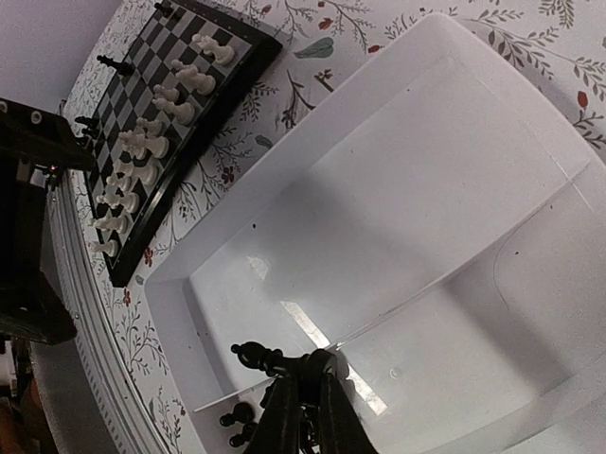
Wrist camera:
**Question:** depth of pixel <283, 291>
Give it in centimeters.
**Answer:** 19.6

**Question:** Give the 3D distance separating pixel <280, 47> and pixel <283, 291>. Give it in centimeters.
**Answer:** 18.1

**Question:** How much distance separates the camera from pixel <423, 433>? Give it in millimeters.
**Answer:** 137

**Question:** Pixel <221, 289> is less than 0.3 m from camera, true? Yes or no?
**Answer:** Yes.

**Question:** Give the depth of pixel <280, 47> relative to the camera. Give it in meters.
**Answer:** 0.225

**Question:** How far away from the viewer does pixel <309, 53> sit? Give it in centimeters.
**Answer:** 21.3

